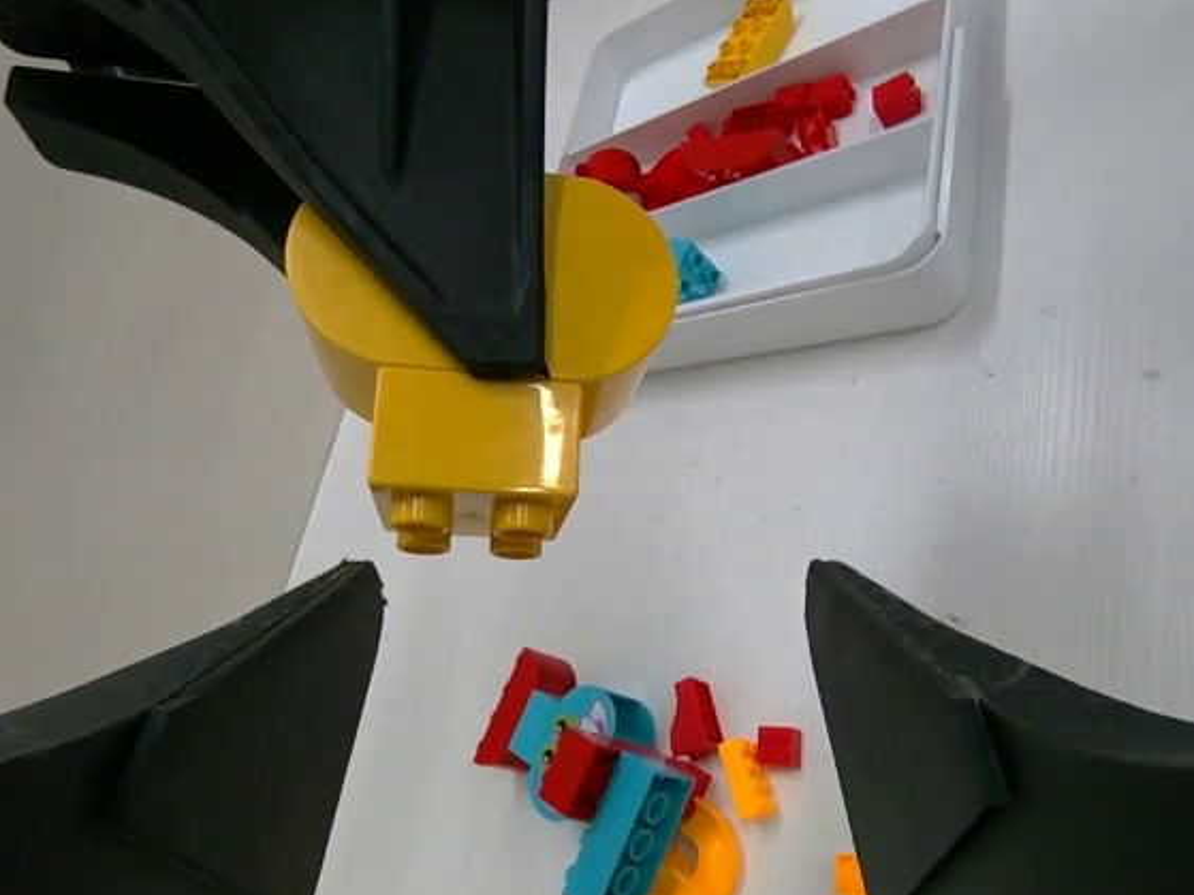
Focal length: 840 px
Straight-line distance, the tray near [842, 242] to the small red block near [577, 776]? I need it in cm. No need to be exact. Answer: about 29 centimetres
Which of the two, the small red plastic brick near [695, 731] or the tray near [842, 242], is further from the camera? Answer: the tray
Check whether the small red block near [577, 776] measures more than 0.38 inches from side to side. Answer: yes
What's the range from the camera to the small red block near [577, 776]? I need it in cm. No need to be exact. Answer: about 34 centimetres
